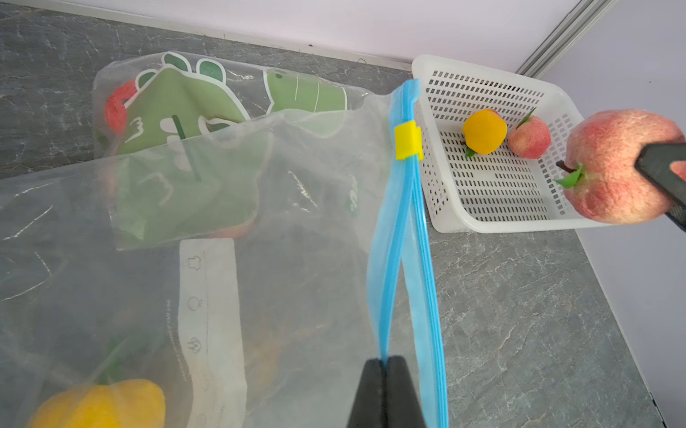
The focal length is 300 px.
**Which lies at a shorter distance from the camera: the spot at (542, 144) or the peach located at (612, 164)? Reply in plain English.**
The spot at (542, 144) and the peach located at (612, 164) differ in depth, and the closer of them is the peach located at (612, 164).

**The spot at (459, 373) is less than 570 millimeters from camera, true?**
Yes

**At what distance from the camera does the spot at (665, 355) appear in millimeters? Reply in plain English.**
The spot at (665, 355) appears at a camera distance of 456 millimeters.

**distance from camera to the spot at (309, 10) in millimeters? Reply in plain English.**
In camera coordinates, the spot at (309, 10) has a depth of 492 millimeters.

**Distance from the spot at (162, 12) to the peach located at (612, 164) in millimeters? Reply in plain English.**
Measured in 3D, the distance from the peach located at (612, 164) to the spot at (162, 12) is 578 millimeters.

**Could you check if the spot at (162, 12) is closer to the camera than 1000 millimeters?**
Yes

